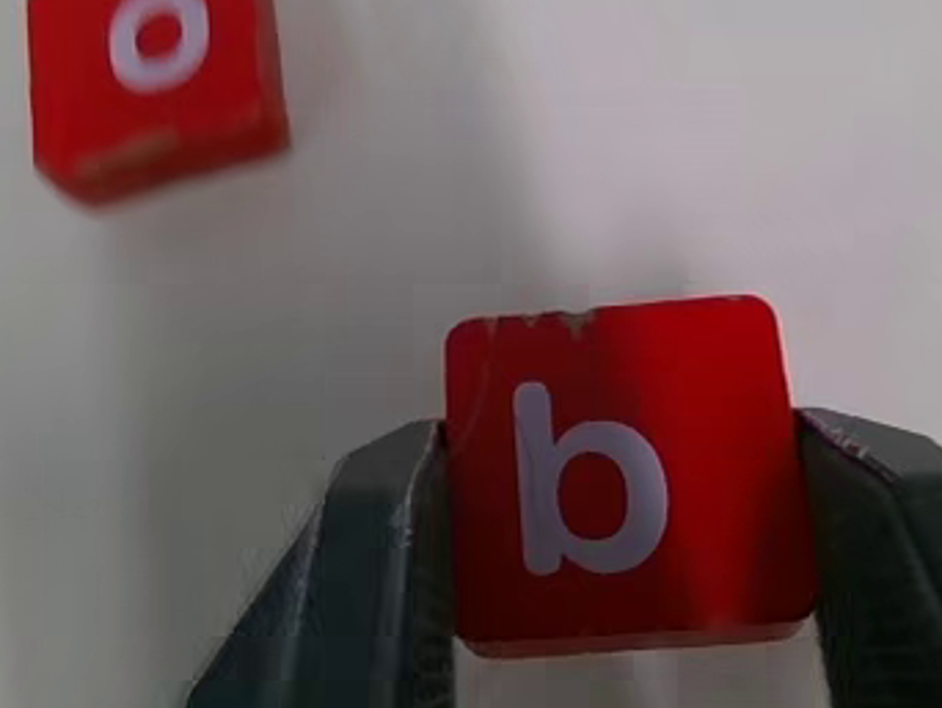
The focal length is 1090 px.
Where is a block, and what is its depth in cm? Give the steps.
Pixel: (621, 436)
Edges: (618, 307), (640, 645)
Apparent span = sqrt((640 - 618)**2 + (645 - 307)**2) = 339 px
Physical span ~ 3.1 cm
Depth = focal length * physical span / apparent span = 1090 * 3.1 / 339 = 10.0 cm
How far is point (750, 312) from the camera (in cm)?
10.1
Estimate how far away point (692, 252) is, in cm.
12.7
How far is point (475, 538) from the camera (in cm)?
9.9
